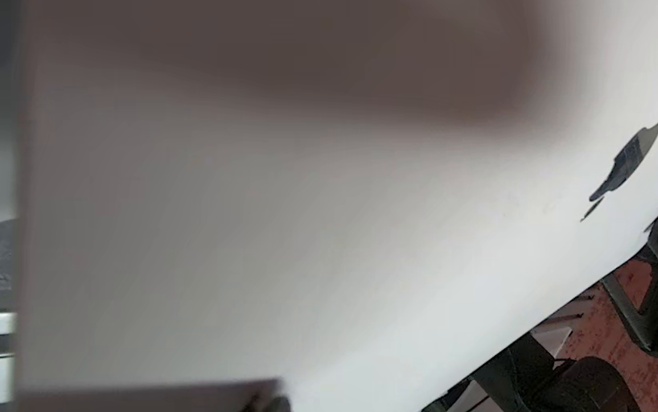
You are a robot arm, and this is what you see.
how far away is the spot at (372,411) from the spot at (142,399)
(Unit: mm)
78 mm
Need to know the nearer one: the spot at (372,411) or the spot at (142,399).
the spot at (142,399)
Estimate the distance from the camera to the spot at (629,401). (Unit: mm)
440 mm
